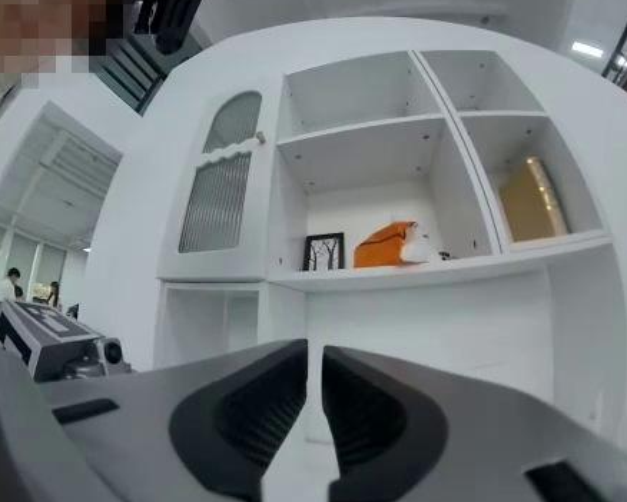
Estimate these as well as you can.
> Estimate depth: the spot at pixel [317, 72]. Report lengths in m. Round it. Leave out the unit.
0.52
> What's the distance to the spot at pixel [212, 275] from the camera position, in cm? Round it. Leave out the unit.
40
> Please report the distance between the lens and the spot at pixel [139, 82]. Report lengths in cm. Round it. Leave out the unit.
146
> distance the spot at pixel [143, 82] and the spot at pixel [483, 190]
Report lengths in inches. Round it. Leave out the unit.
114
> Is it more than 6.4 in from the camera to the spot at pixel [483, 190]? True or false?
true
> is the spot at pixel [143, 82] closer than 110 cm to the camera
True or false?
false
